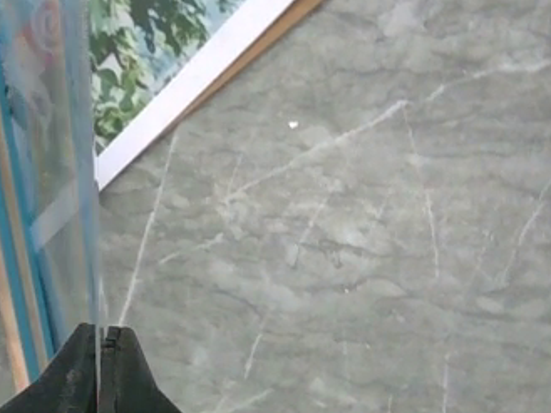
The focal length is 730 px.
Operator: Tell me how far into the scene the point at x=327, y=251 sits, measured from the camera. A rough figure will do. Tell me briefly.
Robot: The scene depth at the point at x=327, y=251 is 32 cm.
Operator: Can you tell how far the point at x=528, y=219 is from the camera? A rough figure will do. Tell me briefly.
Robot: The point at x=528, y=219 is at a depth of 27 cm.
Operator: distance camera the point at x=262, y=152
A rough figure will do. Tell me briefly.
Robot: The point at x=262, y=152 sits 32 cm from the camera.
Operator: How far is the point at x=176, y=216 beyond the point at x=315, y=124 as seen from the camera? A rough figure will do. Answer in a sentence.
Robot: How much farther the point at x=176, y=216 is than the point at x=315, y=124 from the camera: 5 cm.
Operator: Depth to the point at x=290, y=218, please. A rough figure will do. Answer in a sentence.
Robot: The point at x=290, y=218 appears at a camera distance of 32 cm.
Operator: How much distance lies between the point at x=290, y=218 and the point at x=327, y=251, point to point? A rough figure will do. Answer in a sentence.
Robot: The Euclidean distance from the point at x=290, y=218 to the point at x=327, y=251 measures 2 cm.
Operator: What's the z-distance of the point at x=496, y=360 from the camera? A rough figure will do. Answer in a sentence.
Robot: In this image, the depth of the point at x=496, y=360 is roughly 29 cm.
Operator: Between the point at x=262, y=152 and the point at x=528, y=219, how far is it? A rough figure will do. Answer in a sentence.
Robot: The actual distance between the point at x=528, y=219 and the point at x=262, y=152 is close to 11 cm.
